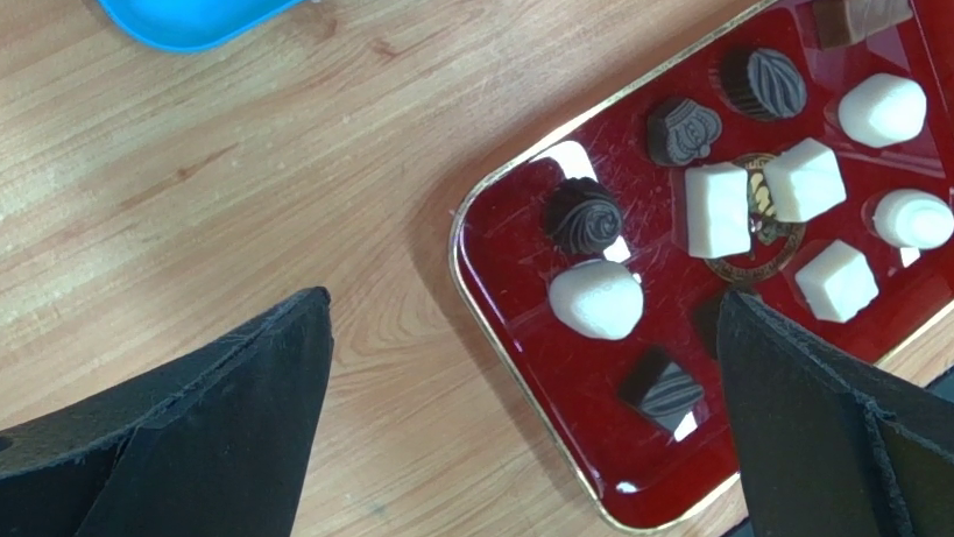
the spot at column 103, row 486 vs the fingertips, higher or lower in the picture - lower
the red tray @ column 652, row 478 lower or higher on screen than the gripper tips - lower
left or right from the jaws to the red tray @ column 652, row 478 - right
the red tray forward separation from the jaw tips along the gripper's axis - 39 millimeters
